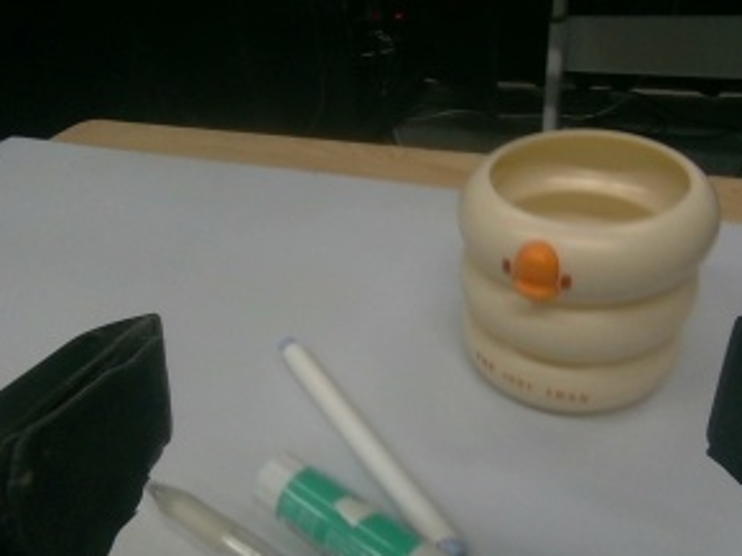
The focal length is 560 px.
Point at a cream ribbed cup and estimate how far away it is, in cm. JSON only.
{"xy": [605, 243], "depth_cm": 19.4}
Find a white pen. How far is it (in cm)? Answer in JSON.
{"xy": [404, 490], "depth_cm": 22.7}
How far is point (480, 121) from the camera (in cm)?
194.6
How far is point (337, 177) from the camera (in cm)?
46.0
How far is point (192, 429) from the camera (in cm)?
27.4
